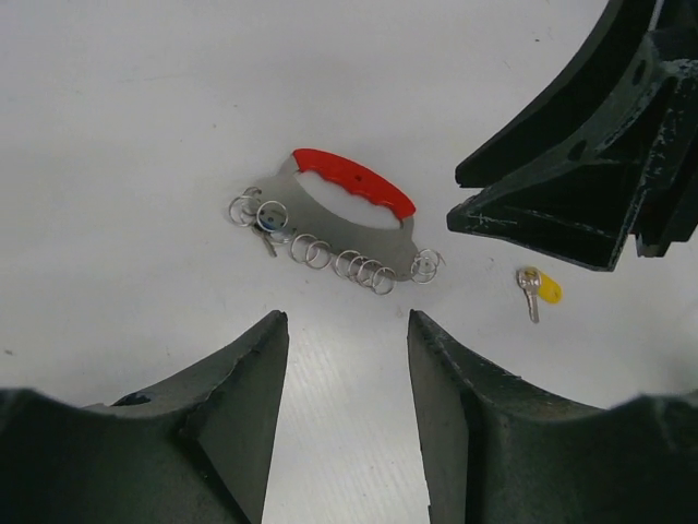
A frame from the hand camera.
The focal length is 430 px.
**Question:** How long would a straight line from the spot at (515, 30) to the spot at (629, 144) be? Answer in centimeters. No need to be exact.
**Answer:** About 45 centimeters.

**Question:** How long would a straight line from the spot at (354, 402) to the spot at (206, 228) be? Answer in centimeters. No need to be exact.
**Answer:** About 17 centimeters.

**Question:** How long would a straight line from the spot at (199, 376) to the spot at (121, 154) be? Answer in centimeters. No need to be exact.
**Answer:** About 28 centimeters.

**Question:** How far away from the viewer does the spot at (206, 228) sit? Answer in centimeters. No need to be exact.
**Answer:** About 32 centimeters.

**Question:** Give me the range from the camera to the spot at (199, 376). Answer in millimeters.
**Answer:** About 87 millimeters.

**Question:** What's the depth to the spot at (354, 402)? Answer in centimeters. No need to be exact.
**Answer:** About 32 centimeters.

